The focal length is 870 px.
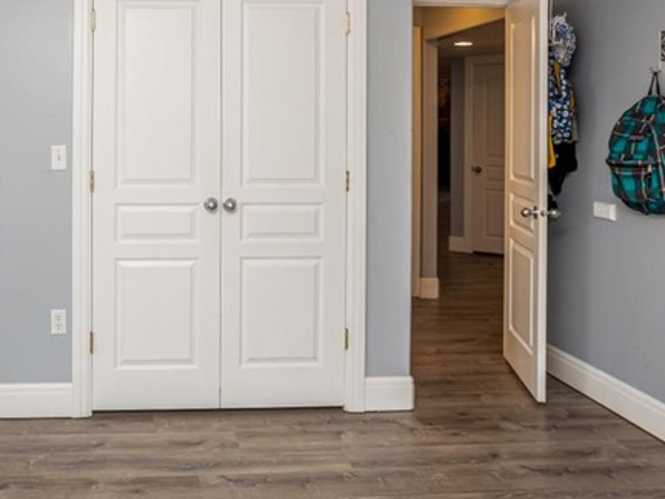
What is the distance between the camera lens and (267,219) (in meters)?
4.25

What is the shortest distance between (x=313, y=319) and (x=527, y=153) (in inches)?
59.7

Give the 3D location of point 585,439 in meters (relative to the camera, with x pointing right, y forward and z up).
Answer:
(1.09, 4.14, -0.83)

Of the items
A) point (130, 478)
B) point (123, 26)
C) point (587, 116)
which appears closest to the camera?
point (130, 478)

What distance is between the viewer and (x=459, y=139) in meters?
10.7

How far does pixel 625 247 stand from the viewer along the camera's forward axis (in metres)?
4.53

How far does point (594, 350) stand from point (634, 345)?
1.21ft

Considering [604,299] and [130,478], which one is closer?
[130,478]

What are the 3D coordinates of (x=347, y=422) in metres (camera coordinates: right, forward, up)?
(0.05, 4.21, -0.81)

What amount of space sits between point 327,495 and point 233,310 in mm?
1215

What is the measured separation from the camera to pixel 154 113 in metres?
4.09

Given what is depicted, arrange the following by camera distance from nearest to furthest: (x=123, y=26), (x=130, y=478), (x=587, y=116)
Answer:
(x=130, y=478)
(x=123, y=26)
(x=587, y=116)

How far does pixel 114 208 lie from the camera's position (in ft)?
13.4

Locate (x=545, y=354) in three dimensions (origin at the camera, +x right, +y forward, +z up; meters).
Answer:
(1.08, 4.82, -0.54)

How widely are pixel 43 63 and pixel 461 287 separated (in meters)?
5.24

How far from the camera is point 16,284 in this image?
13.2 ft

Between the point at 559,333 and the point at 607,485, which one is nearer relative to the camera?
the point at 607,485

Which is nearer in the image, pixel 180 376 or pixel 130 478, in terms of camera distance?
pixel 130 478

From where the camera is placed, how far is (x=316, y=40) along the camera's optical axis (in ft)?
13.8

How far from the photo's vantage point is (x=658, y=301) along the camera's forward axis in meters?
4.28

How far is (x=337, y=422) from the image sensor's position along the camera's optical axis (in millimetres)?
4201

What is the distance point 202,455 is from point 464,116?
7.58 meters

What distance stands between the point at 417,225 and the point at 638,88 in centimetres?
373
